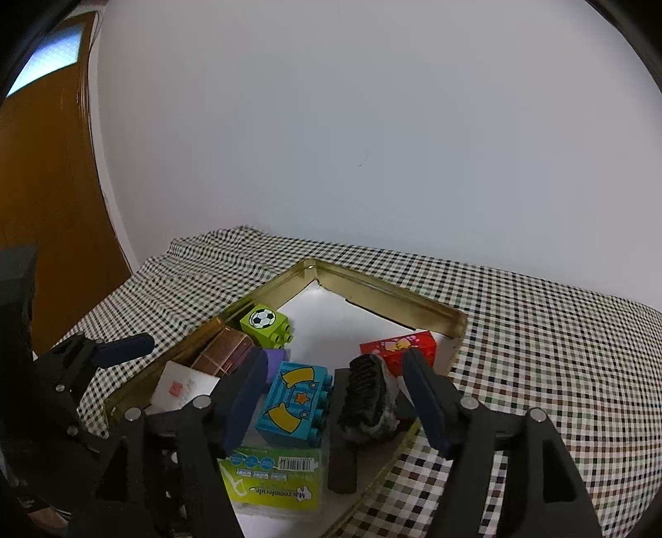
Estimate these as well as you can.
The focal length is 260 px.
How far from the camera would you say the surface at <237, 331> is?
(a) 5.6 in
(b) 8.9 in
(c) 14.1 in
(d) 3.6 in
(b) 8.9 in
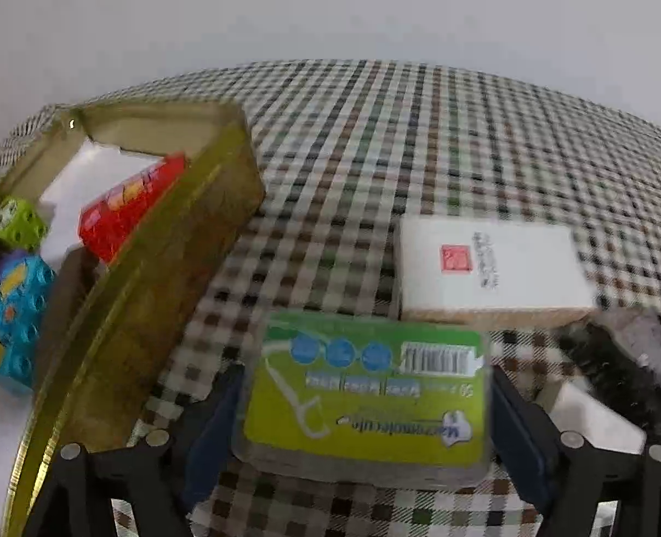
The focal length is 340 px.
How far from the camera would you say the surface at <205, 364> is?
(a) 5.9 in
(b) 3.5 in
(a) 5.9 in
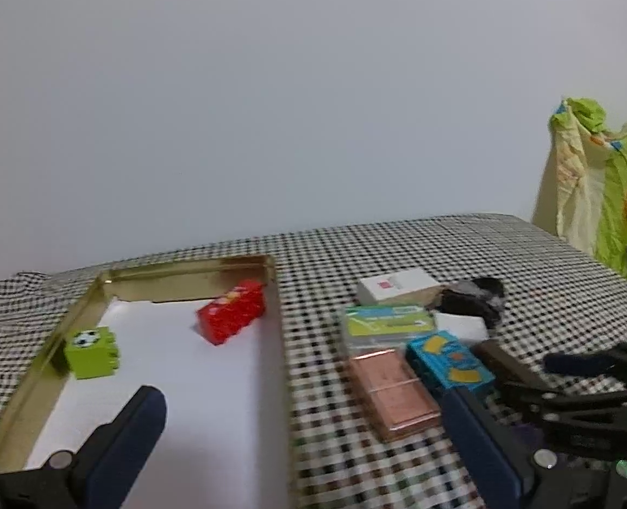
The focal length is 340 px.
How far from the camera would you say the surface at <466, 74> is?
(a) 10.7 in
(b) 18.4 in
(b) 18.4 in
